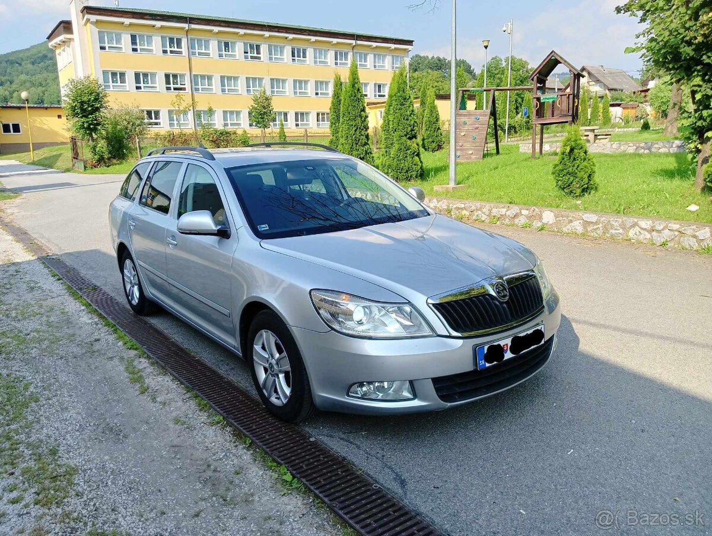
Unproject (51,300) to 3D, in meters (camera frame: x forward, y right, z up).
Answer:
(6.81, -3.66, -0.38)

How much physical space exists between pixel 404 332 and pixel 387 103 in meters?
13.8

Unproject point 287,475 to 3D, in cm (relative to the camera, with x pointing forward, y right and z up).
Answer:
(307, -37, -112)

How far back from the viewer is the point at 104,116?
105 feet

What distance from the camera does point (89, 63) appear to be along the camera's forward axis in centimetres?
4650

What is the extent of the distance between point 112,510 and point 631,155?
19388 millimetres

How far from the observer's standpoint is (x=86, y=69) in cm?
4741

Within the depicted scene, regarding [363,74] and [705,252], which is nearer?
[705,252]

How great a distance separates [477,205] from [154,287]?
6.92 metres

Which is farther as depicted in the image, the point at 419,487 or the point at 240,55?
the point at 240,55

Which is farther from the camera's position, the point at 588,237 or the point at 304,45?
the point at 304,45

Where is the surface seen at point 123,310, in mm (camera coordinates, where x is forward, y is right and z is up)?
(6305, -2582, -468)

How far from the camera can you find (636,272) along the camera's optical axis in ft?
22.9

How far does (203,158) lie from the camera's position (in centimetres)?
475

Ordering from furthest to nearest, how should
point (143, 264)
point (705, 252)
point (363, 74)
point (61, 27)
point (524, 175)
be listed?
1. point (363, 74)
2. point (61, 27)
3. point (524, 175)
4. point (705, 252)
5. point (143, 264)

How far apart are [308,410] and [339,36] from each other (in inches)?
2367

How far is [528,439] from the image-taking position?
3379 mm

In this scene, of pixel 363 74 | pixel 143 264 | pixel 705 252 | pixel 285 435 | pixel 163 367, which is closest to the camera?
pixel 285 435

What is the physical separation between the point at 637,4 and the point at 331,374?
30.6ft

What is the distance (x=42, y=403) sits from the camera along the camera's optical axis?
412 centimetres

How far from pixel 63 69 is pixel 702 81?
60.2 m

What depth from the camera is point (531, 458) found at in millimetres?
3178

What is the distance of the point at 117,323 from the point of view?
19.2 feet
